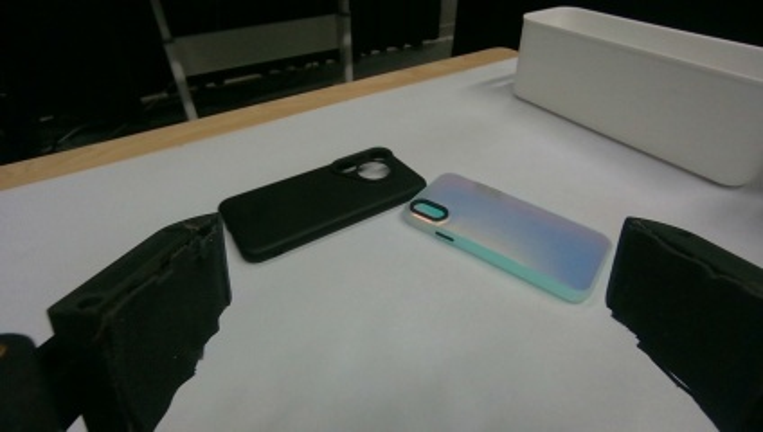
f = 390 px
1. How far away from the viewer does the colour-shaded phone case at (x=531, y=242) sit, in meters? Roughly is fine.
0.29 m
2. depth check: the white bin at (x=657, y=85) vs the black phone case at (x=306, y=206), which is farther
The white bin
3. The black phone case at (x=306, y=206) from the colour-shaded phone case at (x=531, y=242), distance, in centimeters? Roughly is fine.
17 cm
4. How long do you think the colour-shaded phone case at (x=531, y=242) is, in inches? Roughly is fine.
6 in
